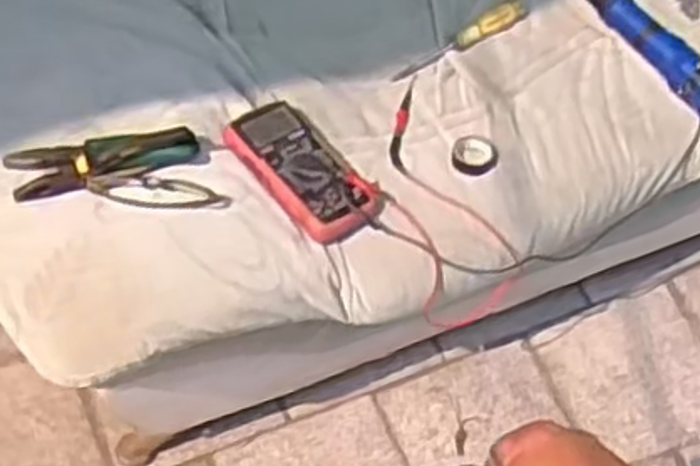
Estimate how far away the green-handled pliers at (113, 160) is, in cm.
113.0
